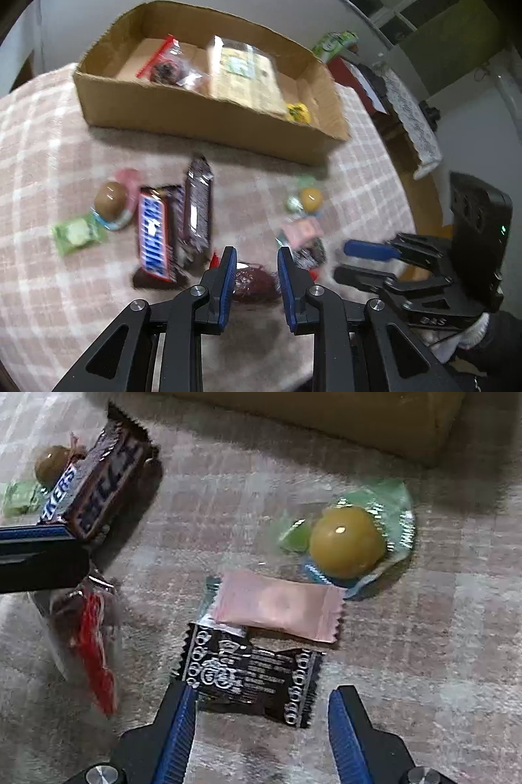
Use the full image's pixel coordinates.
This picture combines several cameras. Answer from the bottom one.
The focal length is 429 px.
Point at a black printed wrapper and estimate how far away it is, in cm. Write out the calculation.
Position in the image: (247, 676)
Opposite edges: (181, 661), (313, 692)
Size in pixels = sqrt((313 - 181)**2 + (692 - 661)**2) = 136 px
Physical size ~ 5.0 cm
Distance = focal length * physical size / size in pixels = 429 * 5.0 / 136 = 15.8 cm
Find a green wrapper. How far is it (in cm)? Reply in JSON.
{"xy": [348, 540], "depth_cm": 14.9}
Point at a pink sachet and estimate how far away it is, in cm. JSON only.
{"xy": [279, 607], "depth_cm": 15.7}
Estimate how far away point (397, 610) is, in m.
0.15
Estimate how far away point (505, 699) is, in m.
0.12
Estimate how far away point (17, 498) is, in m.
0.25
